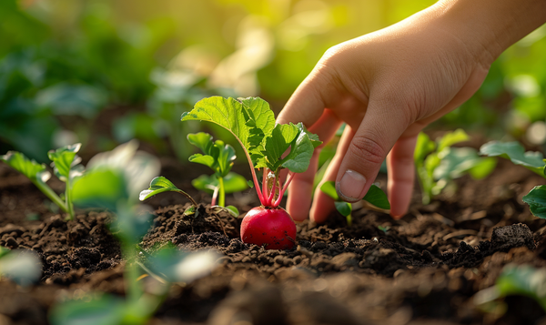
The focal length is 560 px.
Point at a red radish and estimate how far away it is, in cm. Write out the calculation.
Pixel: (265, 158)
Opposite edges: (241, 98), (290, 248)
Span in the image = sqrt((290 - 241)^2 + (248 - 98)^2) = 158 px
Real span ≈ 9.0 cm
Depth = focal length * real span / span in the image = 560 * 9.0 / 158 = 31.9 cm
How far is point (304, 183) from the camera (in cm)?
39.9
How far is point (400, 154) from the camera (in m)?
0.431
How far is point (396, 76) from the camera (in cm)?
34.3
